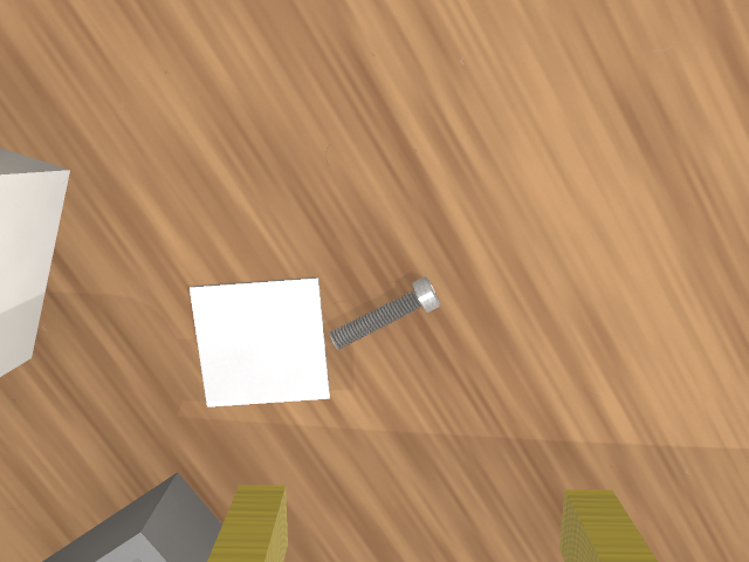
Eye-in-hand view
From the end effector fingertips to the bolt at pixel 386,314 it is 0.088 meters.
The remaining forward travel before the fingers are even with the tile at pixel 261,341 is 0.090 meters.
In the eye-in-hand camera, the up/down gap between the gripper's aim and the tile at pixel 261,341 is 0.011 meters up.
